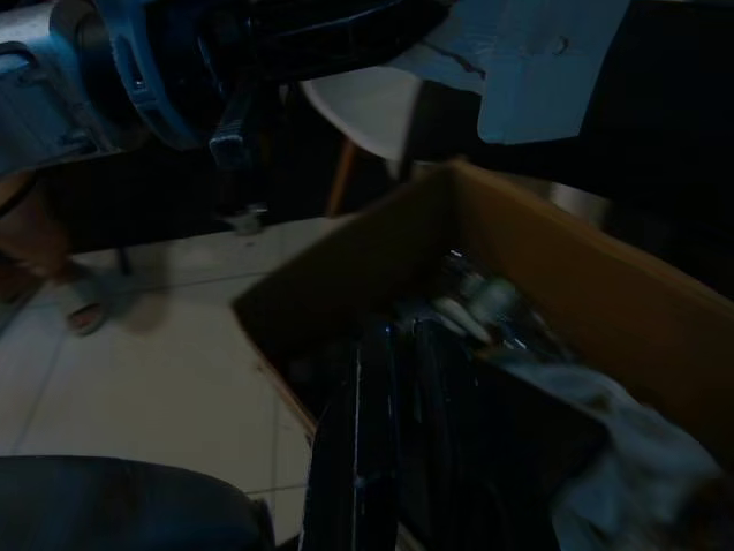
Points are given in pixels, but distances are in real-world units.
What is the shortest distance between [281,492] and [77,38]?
31.30 inches

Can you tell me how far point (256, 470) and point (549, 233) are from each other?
0.67 m

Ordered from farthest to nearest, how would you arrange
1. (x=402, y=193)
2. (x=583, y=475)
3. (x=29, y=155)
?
(x=402, y=193) > (x=583, y=475) > (x=29, y=155)

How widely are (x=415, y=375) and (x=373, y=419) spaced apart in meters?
0.02

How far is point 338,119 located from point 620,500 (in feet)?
2.44

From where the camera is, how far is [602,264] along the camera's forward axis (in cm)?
42.0

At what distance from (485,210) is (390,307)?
0.16m

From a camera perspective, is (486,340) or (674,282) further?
(486,340)

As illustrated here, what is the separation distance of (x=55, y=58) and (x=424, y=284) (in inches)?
17.33

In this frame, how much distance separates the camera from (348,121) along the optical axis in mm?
876

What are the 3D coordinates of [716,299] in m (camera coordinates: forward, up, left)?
(0.362, -0.018, -0.270)

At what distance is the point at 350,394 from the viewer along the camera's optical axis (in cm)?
8.0

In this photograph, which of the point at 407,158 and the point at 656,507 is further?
the point at 407,158

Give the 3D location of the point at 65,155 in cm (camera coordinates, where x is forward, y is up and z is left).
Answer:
(20.6, 5.3, 13.3)

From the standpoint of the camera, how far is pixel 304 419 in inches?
13.04

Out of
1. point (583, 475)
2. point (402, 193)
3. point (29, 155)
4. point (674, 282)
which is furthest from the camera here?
point (402, 193)

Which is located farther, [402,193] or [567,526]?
[402,193]

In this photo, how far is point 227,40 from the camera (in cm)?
16.9

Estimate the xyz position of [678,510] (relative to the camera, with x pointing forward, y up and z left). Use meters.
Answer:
(0.346, -0.171, -0.227)

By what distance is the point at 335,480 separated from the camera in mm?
66

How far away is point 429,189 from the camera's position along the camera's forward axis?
19.72 inches

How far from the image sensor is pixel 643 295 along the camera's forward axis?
0.41m

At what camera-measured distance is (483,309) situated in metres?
0.50
